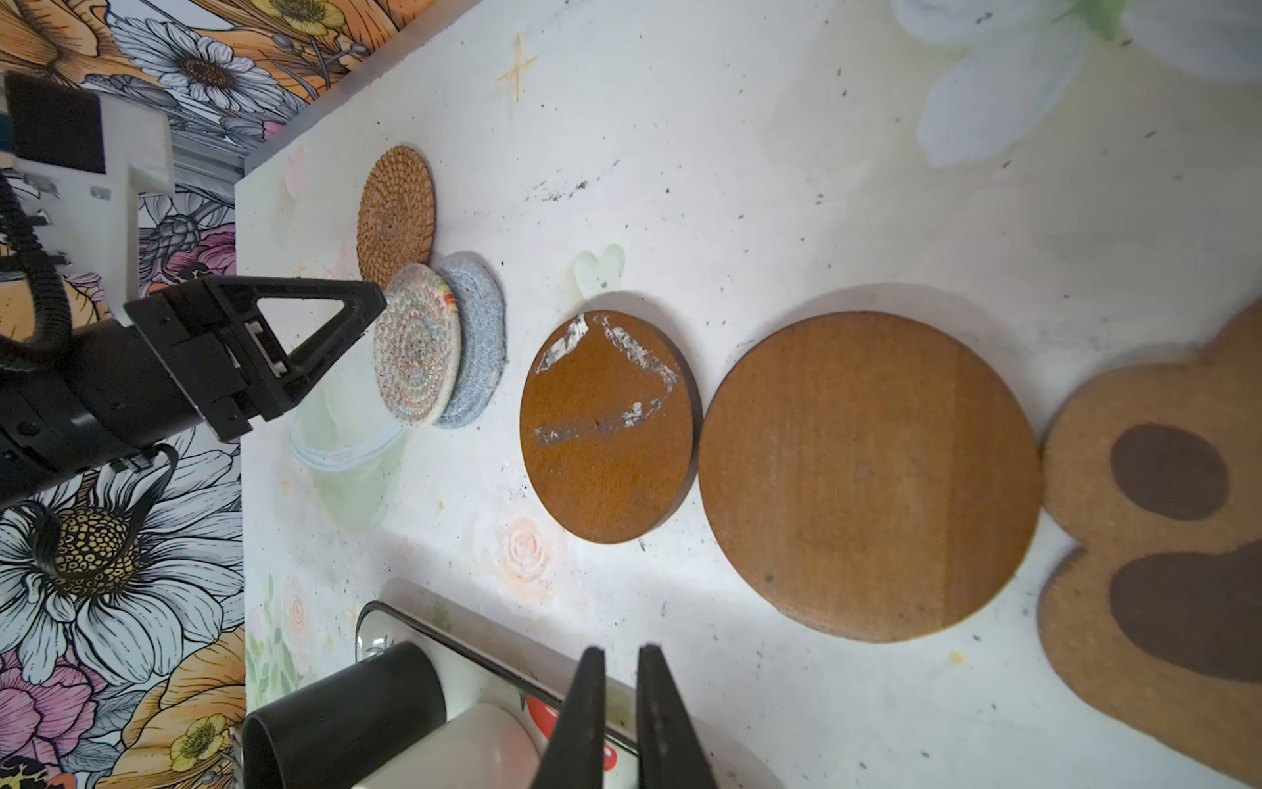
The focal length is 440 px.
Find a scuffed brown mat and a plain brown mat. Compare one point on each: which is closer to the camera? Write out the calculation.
Scuffed brown mat: pixel (605, 426), depth ≈ 21.9 cm
Plain brown mat: pixel (868, 471), depth ≈ 15.4 cm
Depths: 15.4 < 21.9
Answer: plain brown mat
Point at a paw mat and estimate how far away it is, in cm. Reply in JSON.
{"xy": [1093, 444], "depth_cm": 12.6}
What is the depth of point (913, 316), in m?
0.155
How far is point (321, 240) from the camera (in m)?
0.423
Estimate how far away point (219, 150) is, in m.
0.569
